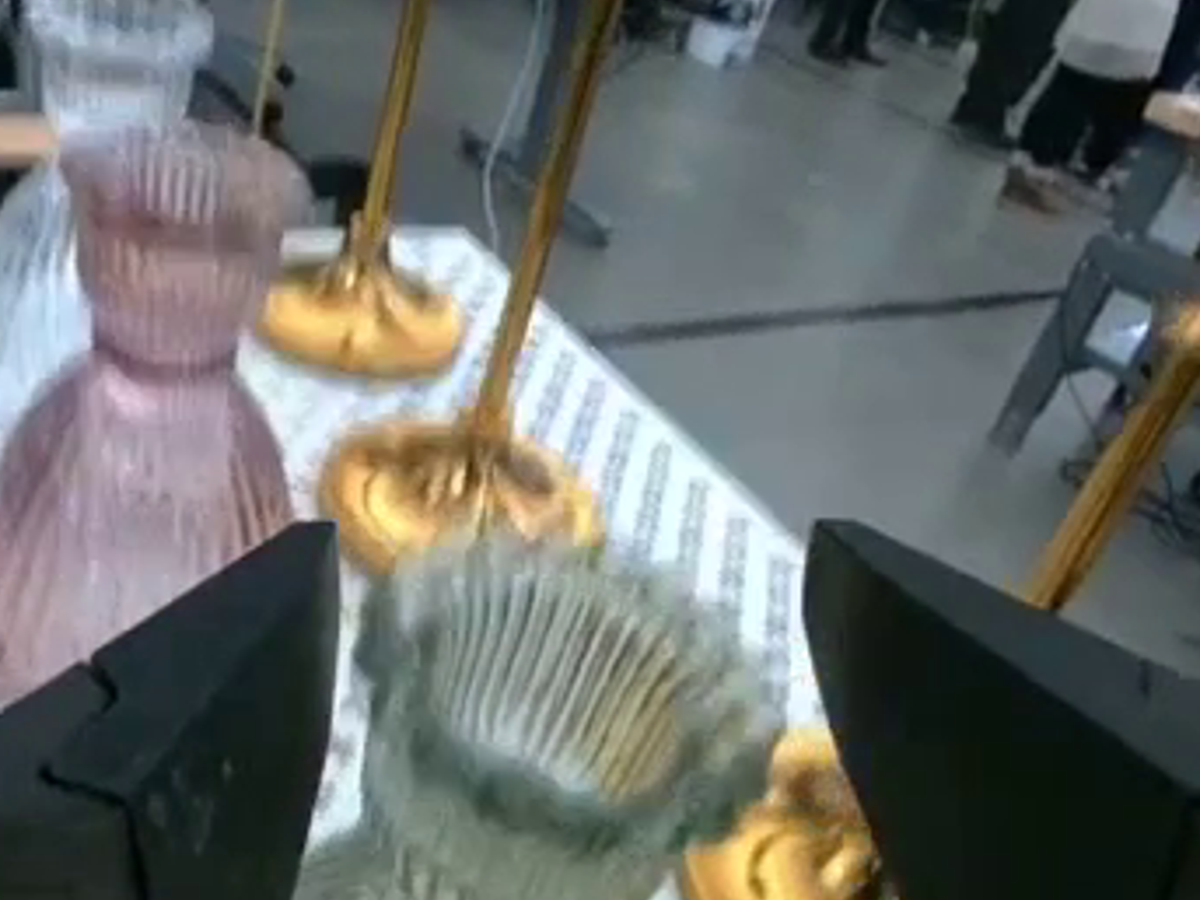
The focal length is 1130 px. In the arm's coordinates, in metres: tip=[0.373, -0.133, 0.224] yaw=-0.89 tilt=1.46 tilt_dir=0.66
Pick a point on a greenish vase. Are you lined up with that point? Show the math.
Greenish vase: pixel (537, 733)
Spot straight below the gripper: (551, 610)
Error right in the image ≈ 0.000 m
Error up in the image ≈ -0.006 m
Image right, in the arm's axes = (cos(yaw), sin(yaw)) = (cos(-0.89), sin(-0.89)) = (0.629, -0.777)
Image up, in the arm's axes = (-sin(yaw), cos(yaw)) = (0.777, 0.629)
Move = error right × image right + error up × image up = 0.000 × (0.629, -0.777) + (-0.006) × (0.777, 0.629) = (-0.005, -0.004) m
Goal = tip + move = (0.373, -0.133) + (-0.005, -0.004) = (0.368, -0.137) m
Distance to move = √((-0.005)² + (-0.004)²) = 0.006 m
Lined up (within 0.02 m)? 0.006 < 0.02, so yes
